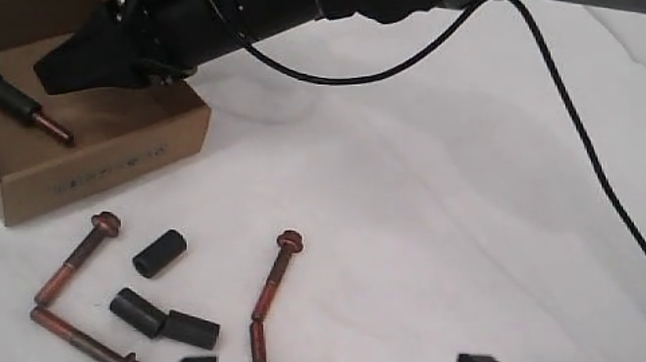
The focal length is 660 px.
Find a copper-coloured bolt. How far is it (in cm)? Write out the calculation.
Position in the image: (106, 224)
Edges: (35, 298), (114, 216)
Span in the image = sqrt((114 - 35)^2 + (298 - 216)^2) = 114 px
Actual span: about 7.2 cm
Depth = focal length * actual span / span in the image = 660 * 7.2 / 114 = 41.7 cm
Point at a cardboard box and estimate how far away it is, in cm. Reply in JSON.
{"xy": [2, 16], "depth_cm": 48.4}
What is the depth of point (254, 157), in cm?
53.8
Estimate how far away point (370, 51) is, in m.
0.654
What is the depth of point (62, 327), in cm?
40.6
